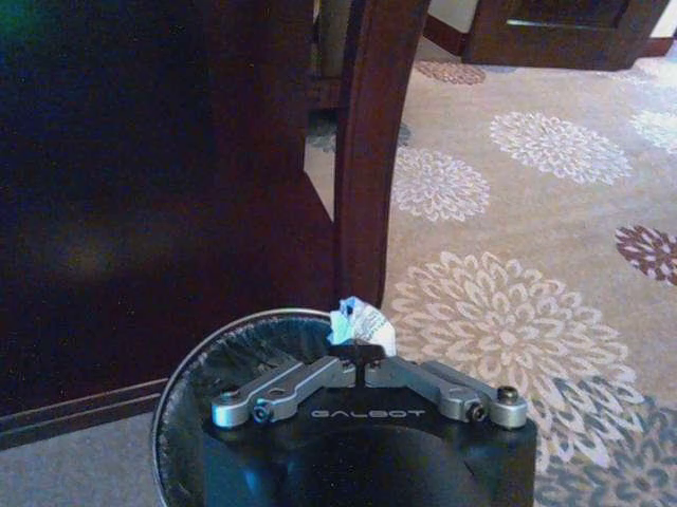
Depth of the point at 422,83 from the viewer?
~149.6cm.
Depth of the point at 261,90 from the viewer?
~76.2cm.
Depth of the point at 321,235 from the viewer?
~78.0cm.
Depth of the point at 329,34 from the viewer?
~99.1cm.
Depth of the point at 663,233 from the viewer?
~101.3cm.
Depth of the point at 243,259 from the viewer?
~72.4cm.
